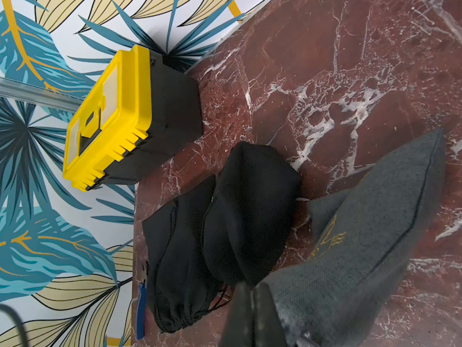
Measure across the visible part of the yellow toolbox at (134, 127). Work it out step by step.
Physical span ≈ 33.2 cm
Endpoints: (92, 187), (175, 70)
Apparent span = √((175 - 92)² + (187 - 70)²) = 143 px
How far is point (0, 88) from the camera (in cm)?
67.3
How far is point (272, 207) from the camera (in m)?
0.378
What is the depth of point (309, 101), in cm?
42.4
